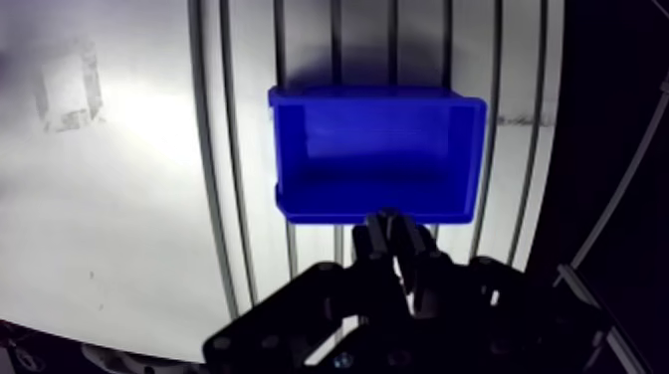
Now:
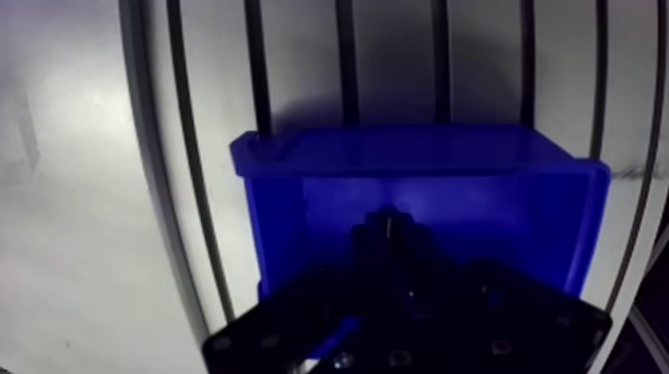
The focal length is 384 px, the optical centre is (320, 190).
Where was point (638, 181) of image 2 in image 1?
[528, 127]
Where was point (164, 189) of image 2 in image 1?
[206, 127]
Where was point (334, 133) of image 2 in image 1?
[327, 88]
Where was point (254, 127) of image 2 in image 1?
[275, 83]
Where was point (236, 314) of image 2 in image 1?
[248, 223]
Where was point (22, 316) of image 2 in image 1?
[48, 254]
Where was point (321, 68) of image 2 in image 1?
[319, 49]
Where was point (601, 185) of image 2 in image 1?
[481, 112]
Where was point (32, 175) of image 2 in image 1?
[90, 120]
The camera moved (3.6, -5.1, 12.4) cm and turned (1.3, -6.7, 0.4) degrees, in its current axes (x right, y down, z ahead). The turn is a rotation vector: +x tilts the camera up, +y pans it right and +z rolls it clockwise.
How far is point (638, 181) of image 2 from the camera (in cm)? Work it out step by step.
Same point in image 1: (528, 127)
Lens distortion: too large to triangulate
Depth by eye ~ 18.6 cm
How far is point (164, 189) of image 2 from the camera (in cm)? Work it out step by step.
Same point in image 1: (206, 127)
Lens distortion: too large to triangulate
Depth by eye ~ 24.1 cm
